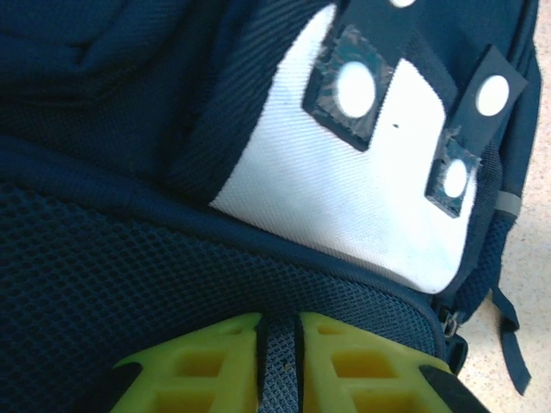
After a quarter turn to the right, which edge would the strap at (x=519, y=373) be closer to, the top or bottom?
bottom
Viewed in portrait after a clockwise quarter-turn, does the strap at (x=519, y=373) lie toward the bottom or top?
bottom
